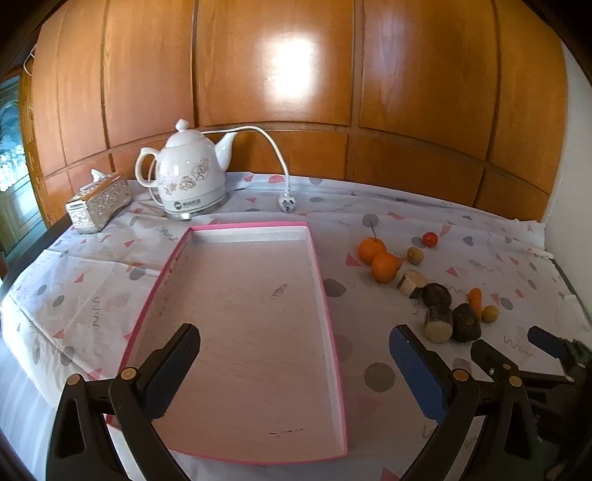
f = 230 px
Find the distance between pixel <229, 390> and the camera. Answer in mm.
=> 166 millimetres.
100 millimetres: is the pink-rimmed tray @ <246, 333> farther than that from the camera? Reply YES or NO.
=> YES.
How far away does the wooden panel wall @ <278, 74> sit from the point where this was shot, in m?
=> Around 0.38 metres.
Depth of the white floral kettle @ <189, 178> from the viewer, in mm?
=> About 374 millimetres.
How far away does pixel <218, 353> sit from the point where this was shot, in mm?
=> Looks like 195 millimetres.
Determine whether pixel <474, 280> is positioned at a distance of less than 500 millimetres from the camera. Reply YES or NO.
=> YES.
